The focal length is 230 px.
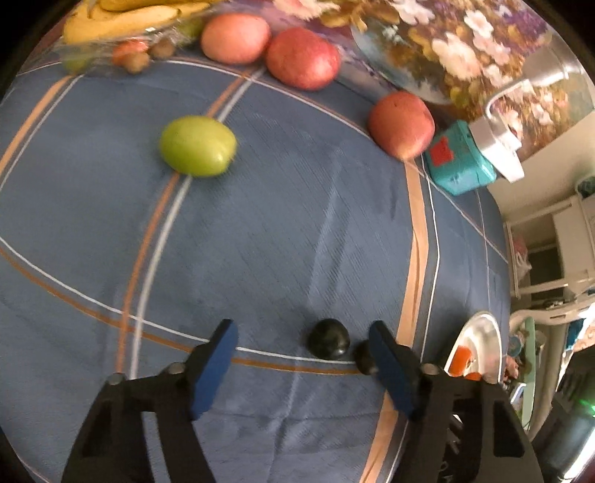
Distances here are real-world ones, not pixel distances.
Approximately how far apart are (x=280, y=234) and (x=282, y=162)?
56 millimetres

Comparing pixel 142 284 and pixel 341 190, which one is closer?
pixel 142 284

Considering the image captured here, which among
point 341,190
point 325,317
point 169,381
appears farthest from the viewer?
point 341,190

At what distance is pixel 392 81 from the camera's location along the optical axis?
0.207m

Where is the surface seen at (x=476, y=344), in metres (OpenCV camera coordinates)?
(0.249, 0.118, 0.237)

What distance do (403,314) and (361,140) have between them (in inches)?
6.73

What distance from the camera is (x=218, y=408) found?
0.363 feet

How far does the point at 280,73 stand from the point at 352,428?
1.060 ft

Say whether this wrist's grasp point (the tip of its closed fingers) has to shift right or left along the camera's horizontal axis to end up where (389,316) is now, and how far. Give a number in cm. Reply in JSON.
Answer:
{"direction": "right", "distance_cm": 7.2}

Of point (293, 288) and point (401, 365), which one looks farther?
point (293, 288)

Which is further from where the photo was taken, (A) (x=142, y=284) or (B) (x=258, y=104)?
(B) (x=258, y=104)

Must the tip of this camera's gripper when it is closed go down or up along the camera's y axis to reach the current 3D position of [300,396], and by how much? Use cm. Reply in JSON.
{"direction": "down", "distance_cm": 5.5}

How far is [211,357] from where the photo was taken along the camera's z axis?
3.09 inches

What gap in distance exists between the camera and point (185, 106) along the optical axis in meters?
0.133

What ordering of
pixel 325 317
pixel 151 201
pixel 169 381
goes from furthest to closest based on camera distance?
pixel 325 317 > pixel 151 201 > pixel 169 381

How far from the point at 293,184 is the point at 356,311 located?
102 millimetres

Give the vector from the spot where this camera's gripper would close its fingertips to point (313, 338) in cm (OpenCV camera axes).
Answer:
(0.8, 1.3, 0.4)

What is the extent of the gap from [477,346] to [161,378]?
0.360 m

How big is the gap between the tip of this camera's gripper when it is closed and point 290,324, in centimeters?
1.3

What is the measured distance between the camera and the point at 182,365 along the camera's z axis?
72mm

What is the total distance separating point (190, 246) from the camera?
0.124m

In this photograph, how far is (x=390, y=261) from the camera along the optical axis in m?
0.181

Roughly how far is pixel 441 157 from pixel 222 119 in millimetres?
265

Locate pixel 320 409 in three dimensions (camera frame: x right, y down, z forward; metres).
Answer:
(0.014, 0.105, 0.137)

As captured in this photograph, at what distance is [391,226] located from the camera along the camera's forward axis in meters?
0.188

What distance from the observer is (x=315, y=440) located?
0.426ft

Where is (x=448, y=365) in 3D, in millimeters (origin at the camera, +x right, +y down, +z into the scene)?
(132, 94, 158)
